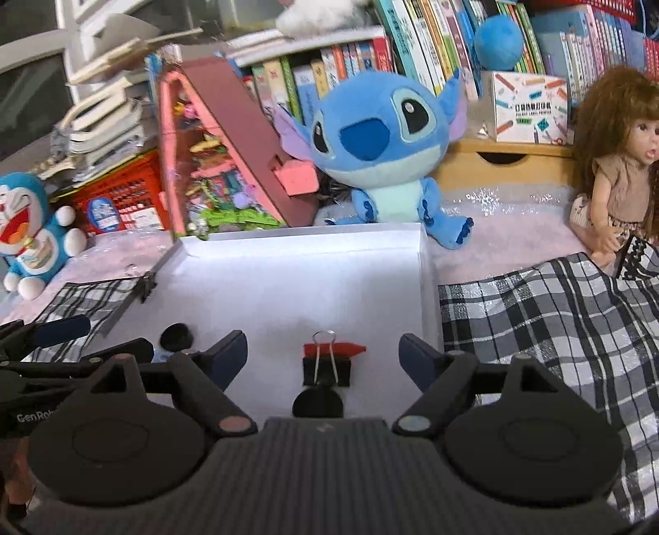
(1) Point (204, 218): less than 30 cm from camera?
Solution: No
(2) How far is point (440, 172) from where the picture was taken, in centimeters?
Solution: 36.7 cm
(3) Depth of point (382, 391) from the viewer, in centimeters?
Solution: 19.1 cm
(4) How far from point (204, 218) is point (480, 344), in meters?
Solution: 0.328 m
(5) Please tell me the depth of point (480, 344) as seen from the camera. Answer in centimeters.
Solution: 20.7 cm
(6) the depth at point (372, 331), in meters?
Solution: 0.235 m
